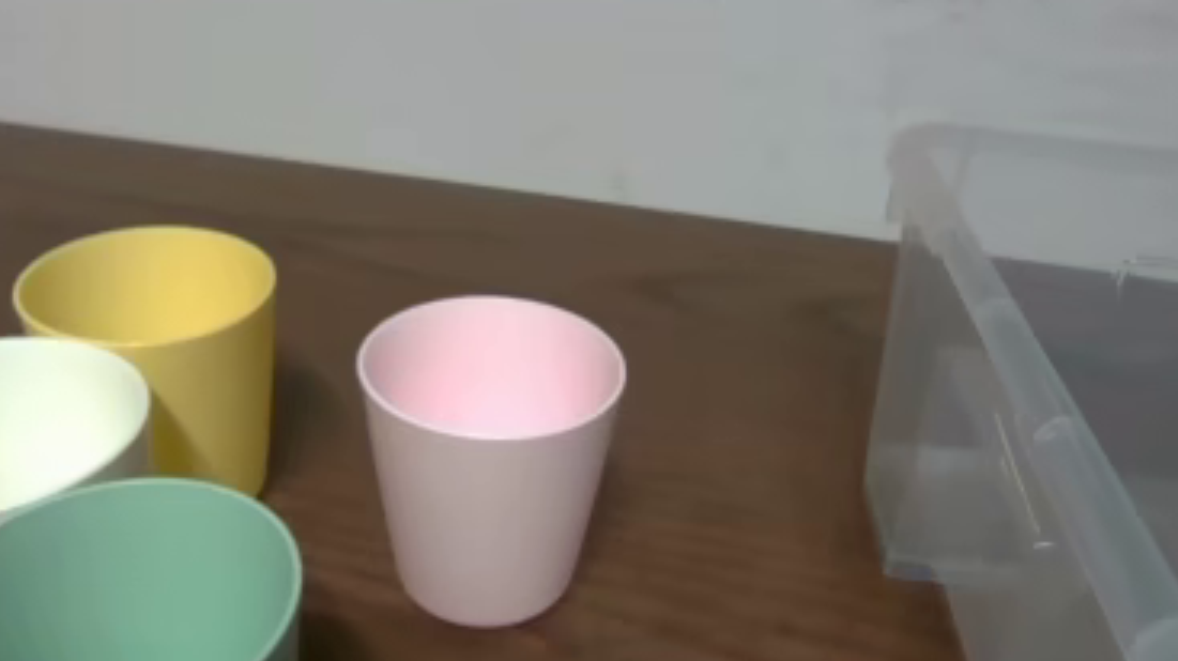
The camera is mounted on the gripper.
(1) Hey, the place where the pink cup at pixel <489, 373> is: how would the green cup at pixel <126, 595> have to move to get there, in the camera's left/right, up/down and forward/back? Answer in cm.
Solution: right 7.7, up 5.5, forward 8.8
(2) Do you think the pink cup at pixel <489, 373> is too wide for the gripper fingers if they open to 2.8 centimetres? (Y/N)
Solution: Y
